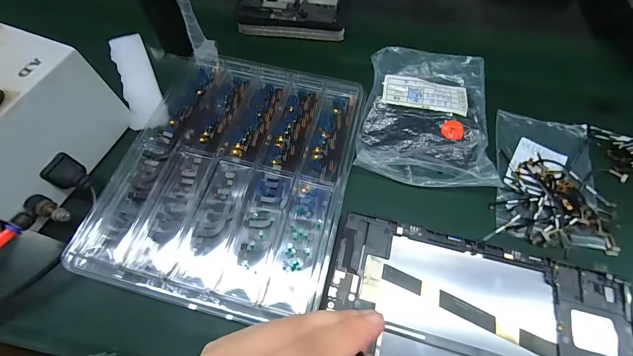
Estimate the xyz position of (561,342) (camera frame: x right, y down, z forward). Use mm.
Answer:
(190, 128, 232)

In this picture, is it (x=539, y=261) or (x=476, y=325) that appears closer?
(x=476, y=325)

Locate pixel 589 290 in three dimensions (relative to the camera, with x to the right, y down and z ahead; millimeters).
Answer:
(226, 93, 248)

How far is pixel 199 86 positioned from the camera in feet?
1.166

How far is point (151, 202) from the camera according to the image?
28.3 cm

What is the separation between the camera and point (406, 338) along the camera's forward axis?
0.233 metres

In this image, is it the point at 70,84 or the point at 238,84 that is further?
the point at 238,84

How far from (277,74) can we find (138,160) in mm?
183

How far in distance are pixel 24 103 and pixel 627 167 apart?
1.931 feet

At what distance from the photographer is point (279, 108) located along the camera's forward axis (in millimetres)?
348

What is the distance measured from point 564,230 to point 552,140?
0.109 m

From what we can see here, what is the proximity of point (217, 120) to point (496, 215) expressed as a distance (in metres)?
0.314

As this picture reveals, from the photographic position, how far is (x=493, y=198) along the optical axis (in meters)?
0.312

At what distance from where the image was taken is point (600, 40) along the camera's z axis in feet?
1.406

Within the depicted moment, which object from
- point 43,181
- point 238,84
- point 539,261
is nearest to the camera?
point 539,261

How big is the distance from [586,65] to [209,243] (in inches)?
21.35

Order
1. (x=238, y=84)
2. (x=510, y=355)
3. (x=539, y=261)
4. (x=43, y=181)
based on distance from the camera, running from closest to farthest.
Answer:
(x=510, y=355), (x=539, y=261), (x=43, y=181), (x=238, y=84)

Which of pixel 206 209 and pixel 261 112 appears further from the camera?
pixel 261 112

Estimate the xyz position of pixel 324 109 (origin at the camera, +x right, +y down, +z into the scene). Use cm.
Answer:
(1.0, -8.1, 35.1)

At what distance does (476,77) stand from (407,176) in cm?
15.6

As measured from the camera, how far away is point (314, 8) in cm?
42.8

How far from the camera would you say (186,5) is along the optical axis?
33.7cm

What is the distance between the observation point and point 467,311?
9.52 inches
